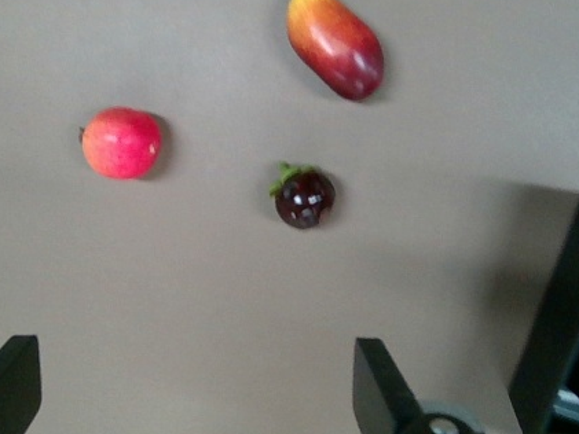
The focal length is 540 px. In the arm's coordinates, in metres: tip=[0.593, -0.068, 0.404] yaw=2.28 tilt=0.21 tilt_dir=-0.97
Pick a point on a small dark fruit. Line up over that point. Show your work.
Small dark fruit: at (303, 192)
Where the gripper would land: (297, 203)
Gap right in the image ≈ 0.005 m
Gap up in the image ≈ 0.010 m
Image right, in the arm's axes = (cos(yaw), sin(yaw)) = (cos(2.28), sin(2.28)) = (-0.651, 0.759)
Image up, in the arm's axes = (-sin(yaw), cos(yaw)) = (-0.759, -0.651)
Move = gap right × image right + gap up × image up = 0.005 × (-0.651, 0.759) + 0.010 × (-0.759, -0.651) = (-0.011, -0.003) m
New position = tip + move = (0.593, -0.068) + (-0.011, -0.003) = (0.582, -0.071) m
Distance to move = √((-0.011)² + (-0.003)²) = 0.011 m
Already lined up (within 0.02 m)? 0.011 < 0.02, so yes
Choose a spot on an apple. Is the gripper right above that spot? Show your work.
Apple: at (120, 140)
Where the gripper would land: (297, 203)
Gap right in the image ≈ -0.174 m
Gap up in the image ≈ 0.063 m
Image right, in the arm's axes = (cos(yaw), sin(yaw)) = (cos(2.28), sin(2.28)) = (-0.651, 0.759)
Image up, in the arm's axes = (-sin(yaw), cos(yaw)) = (-0.759, -0.651)
Move = gap right × image right + gap up × image up = -0.174 × (-0.651, 0.759) + 0.063 × (-0.759, -0.651) = (0.065, -0.173) m
New position = tip + move = (0.593, -0.068) + (0.065, -0.173) = (0.658, -0.241) m
Distance to move = √(0.065² + (-0.173)²) = 0.185 m
Lined up (within 0.02 m)? 0.185 ≥ 0.02, so no
